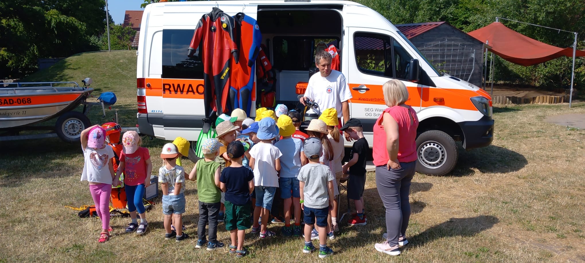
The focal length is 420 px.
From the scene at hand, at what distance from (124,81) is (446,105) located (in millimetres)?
19384

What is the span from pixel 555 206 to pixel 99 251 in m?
5.27

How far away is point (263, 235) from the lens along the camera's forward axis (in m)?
4.25

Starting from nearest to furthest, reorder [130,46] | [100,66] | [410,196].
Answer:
[410,196]
[100,66]
[130,46]

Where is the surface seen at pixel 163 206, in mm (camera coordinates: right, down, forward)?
(-1261, 733, 4098)

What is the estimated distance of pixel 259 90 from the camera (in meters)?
7.19

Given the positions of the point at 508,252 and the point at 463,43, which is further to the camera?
the point at 463,43

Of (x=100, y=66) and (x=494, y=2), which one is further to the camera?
(x=100, y=66)

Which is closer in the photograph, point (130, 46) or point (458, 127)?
point (458, 127)

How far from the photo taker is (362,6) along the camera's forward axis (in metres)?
6.07

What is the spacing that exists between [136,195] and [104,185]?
0.33m

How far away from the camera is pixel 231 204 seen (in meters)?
3.79

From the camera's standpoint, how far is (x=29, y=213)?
5.04 metres

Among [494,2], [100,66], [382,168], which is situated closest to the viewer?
[382,168]

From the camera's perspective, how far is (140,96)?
653 centimetres

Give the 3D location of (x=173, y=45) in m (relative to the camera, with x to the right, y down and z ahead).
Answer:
(-1.83, -1.33, 6.43)

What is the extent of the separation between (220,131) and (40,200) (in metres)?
3.05

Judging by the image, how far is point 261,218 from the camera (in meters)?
4.25

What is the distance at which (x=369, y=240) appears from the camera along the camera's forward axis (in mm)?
4223

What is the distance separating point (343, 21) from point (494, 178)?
335 centimetres

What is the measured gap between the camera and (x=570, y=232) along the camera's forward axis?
447 centimetres

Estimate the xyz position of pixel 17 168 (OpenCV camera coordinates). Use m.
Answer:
(-4.59, 0.63, 6.98)

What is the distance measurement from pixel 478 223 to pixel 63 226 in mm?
4647
